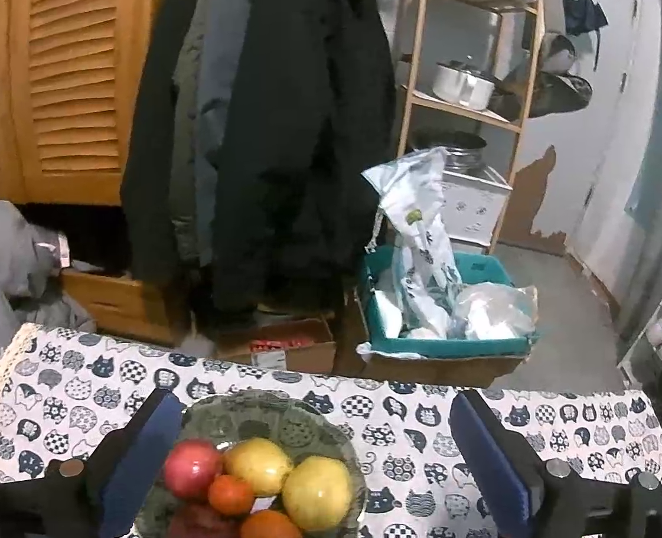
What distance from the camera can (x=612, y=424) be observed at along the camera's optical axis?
447 millimetres

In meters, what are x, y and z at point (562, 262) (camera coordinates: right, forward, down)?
(1.310, 1.752, -0.056)

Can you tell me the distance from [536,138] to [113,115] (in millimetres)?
1701

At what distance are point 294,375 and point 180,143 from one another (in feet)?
1.323

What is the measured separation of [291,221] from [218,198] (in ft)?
0.567

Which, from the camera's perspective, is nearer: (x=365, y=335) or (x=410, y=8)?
(x=365, y=335)

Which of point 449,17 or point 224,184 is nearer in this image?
point 224,184

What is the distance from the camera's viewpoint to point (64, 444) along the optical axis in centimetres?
32.6

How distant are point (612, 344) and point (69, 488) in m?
1.781

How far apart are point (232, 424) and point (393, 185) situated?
42.5 centimetres

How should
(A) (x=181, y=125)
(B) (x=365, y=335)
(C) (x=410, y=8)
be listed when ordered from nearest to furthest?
(A) (x=181, y=125) < (B) (x=365, y=335) < (C) (x=410, y=8)

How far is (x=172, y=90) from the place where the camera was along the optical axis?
500mm

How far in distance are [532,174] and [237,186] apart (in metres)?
1.589

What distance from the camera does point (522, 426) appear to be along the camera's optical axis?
44.6 cm

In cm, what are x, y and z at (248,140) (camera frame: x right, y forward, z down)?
(-12.2, 51.1, -19.4)

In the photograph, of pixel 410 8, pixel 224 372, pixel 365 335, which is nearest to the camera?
pixel 224 372

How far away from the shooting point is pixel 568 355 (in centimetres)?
114.6

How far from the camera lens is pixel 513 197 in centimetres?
165.0

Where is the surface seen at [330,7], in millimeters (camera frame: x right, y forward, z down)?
(5, 492, -437)

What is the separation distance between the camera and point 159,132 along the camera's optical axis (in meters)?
0.528

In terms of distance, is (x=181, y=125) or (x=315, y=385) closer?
(x=315, y=385)

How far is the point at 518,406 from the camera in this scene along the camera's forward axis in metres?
0.464

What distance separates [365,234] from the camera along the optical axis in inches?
26.50
